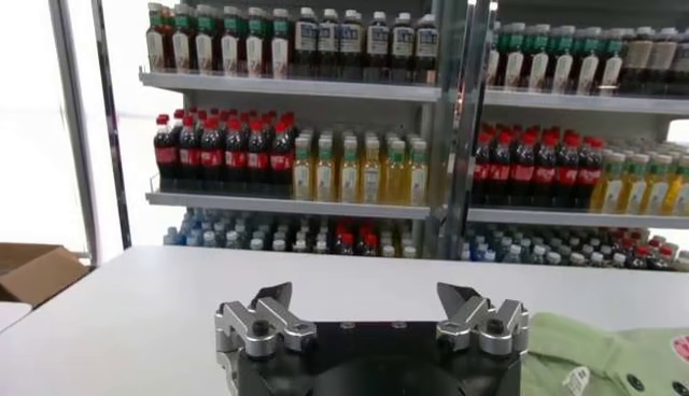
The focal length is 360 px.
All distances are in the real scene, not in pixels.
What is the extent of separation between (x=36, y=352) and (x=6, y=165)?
6.701 feet

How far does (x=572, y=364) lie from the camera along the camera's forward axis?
365mm

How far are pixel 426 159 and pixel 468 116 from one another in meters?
0.207

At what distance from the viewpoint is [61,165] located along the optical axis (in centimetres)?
178.9

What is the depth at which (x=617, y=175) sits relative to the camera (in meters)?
1.103

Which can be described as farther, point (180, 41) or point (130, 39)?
point (130, 39)

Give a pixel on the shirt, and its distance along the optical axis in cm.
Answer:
[603, 349], 37.4 cm

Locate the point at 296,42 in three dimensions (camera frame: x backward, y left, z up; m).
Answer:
(-1.029, 0.140, 0.468)

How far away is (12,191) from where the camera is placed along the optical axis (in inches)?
71.97

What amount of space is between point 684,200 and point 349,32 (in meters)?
1.174

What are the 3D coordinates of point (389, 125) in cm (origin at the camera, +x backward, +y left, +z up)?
(-138.4, -17.4, 30.4)

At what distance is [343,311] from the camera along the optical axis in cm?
44.4

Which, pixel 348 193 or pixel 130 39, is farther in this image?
pixel 130 39

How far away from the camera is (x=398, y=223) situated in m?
1.357

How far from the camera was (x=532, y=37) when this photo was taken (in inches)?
41.38

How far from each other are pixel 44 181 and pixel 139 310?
6.303 feet

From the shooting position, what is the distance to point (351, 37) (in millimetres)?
1030

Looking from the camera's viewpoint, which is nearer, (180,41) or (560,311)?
(560,311)
